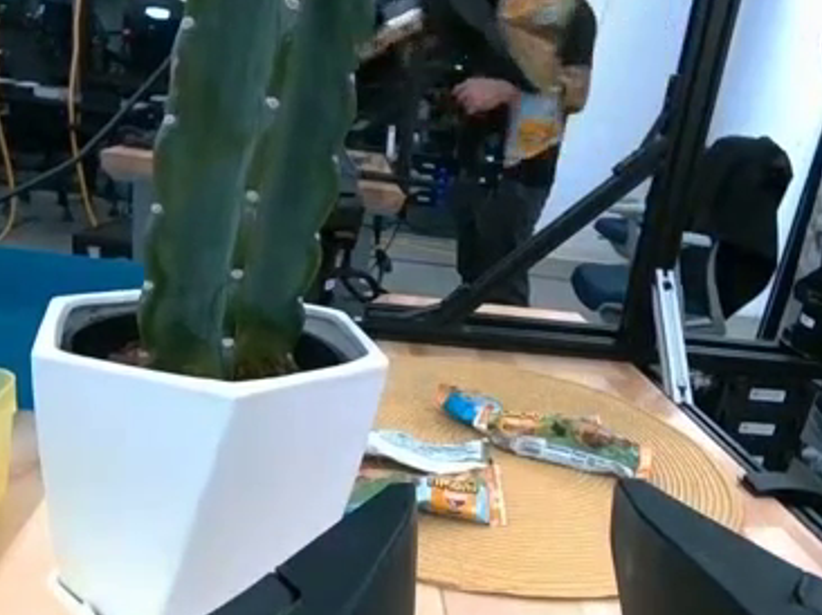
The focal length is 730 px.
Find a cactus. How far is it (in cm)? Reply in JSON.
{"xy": [272, 32], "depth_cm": 24.4}
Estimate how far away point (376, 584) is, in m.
0.075
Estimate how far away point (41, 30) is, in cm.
349.4
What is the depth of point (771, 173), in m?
2.524
